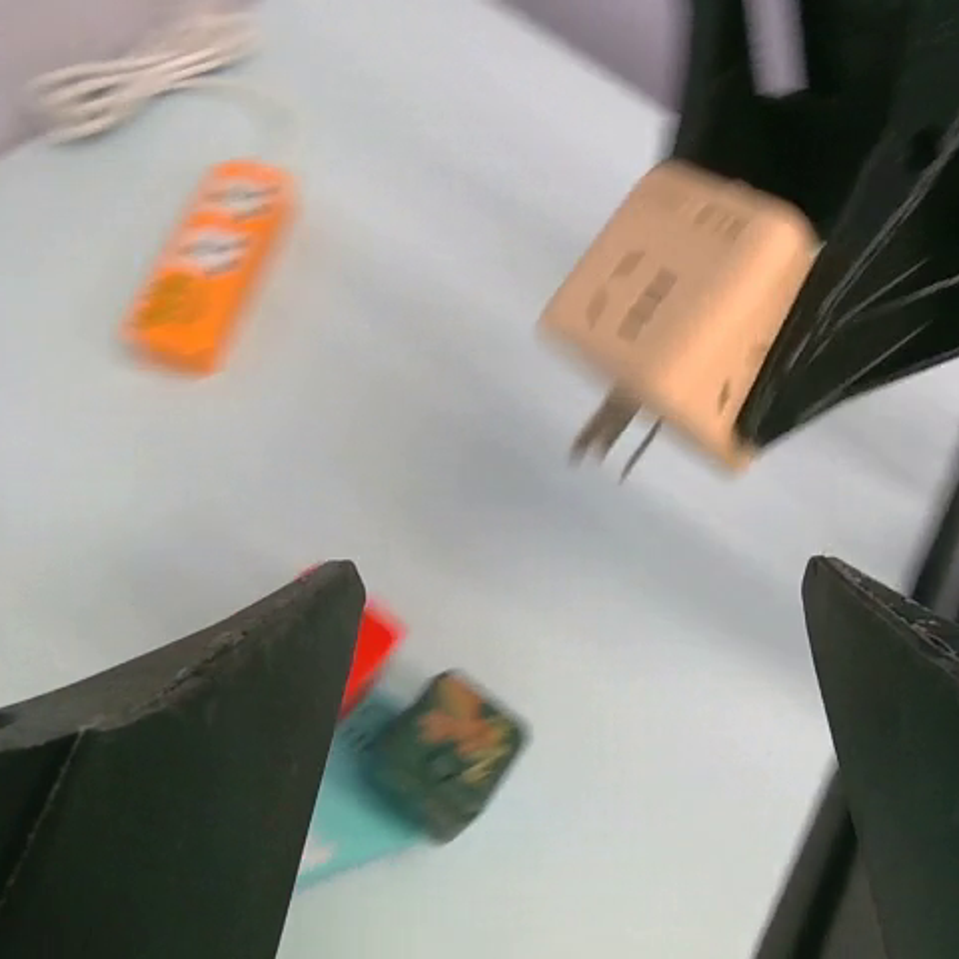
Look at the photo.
Q1. In the picture, if the orange power strip slid a little to the left, would the sideways gap between the orange power strip and the tan socket cube at pixel (672, 308) widen?
A1. yes

Q2. When the orange power strip is pulled away from the tan socket cube at pixel (672, 308), which side of the orange power strip goes last, right or left?
A2. right

